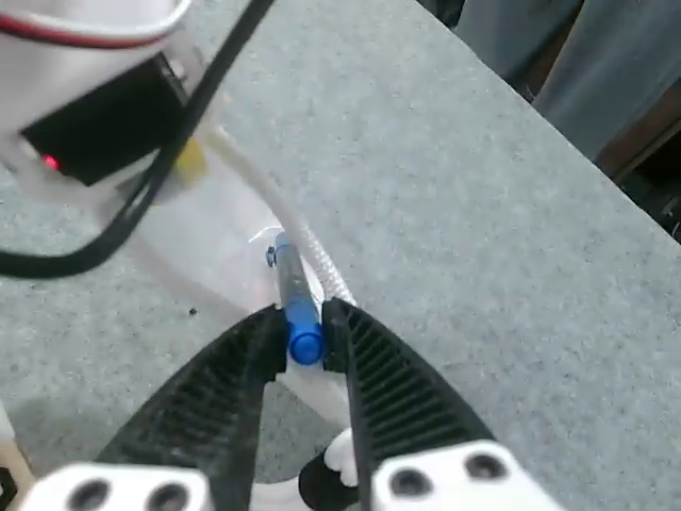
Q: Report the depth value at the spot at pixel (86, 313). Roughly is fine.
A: 28 cm
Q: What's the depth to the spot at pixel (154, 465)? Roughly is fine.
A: 8 cm
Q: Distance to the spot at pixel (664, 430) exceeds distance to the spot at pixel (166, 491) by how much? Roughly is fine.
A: 26 cm
